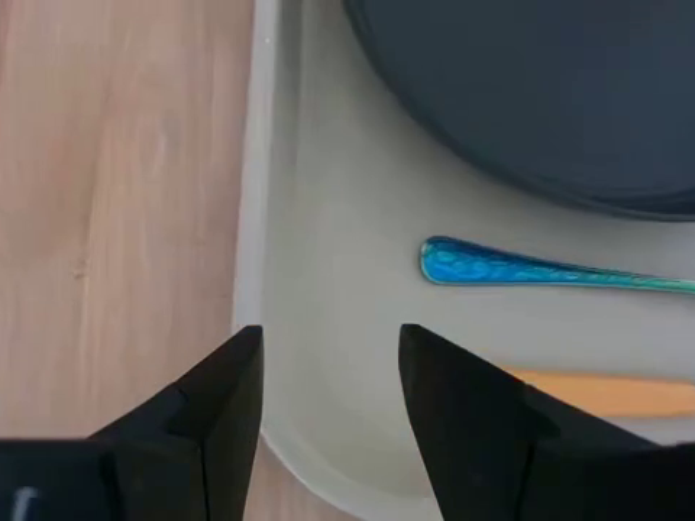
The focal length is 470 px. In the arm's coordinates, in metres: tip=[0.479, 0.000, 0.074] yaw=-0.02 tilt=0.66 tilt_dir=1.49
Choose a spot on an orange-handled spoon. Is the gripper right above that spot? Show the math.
Orange-handled spoon: pixel (614, 394)
Where the gripper would land: (304, 366)
Error right in the image ≈ 0.119 m
Error up in the image ≈ -0.011 m
Image right, in the arm's axes = (cos(yaw), sin(yaw)) = (cos(-0.02), sin(-0.02)) = (1.000, -0.020)
Image up, in the arm's axes = (-sin(yaw), cos(yaw)) = (0.020, 1.000)
Move = error right × image right + error up × image up = 0.119 × (1.000, -0.020) + (-0.011) × (0.020, 1.000) = (0.119, -0.013) m
Goal = tip + move = (0.479, 0.000) + (0.119, -0.013) = (0.598, -0.013) m
Distance to move = √(0.119² + (-0.013)²) = 0.120 m
Lined up (within 0.02 m)? 0.120 ≥ 0.02, so no
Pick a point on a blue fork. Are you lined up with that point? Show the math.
Blue fork: pixel (572, 272)
Where the gripper would land: (304, 366)
Error right in the image ≈ 0.113 m
Error up in the image ≈ 0.039 m
Image right, in the arm's axes = (cos(yaw), sin(yaw)) = (cos(-0.02), sin(-0.02)) = (1.000, -0.020)
Image up, in the arm's axes = (-sin(yaw), cos(yaw)) = (0.020, 1.000)
Move = error right × image right + error up × image up = 0.113 × (1.000, -0.020) + 0.039 × (0.020, 1.000) = (0.114, 0.037) m
Goal = tip + move = (0.479, 0.000) + (0.114, 0.037) = (0.593, 0.037) m
Distance to move = √(0.114² + 0.037²) = 0.120 m
Lined up (within 0.02 m)? 0.120 ≥ 0.02, so no
